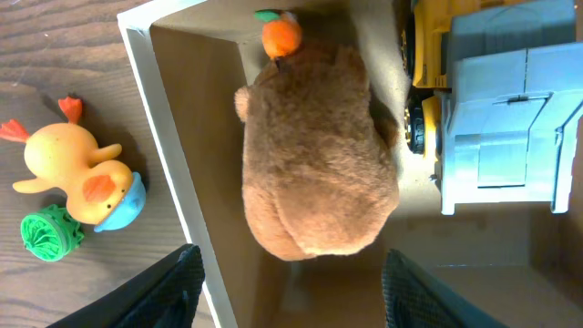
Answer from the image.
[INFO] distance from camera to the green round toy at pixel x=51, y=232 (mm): 274
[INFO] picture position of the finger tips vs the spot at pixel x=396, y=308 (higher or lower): higher
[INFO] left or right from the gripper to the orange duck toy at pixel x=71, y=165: left
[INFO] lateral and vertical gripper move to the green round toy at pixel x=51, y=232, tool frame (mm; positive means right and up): (-223, -102)
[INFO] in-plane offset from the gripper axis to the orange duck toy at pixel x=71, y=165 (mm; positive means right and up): (-162, -21)
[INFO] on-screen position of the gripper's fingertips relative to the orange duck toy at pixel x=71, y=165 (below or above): below
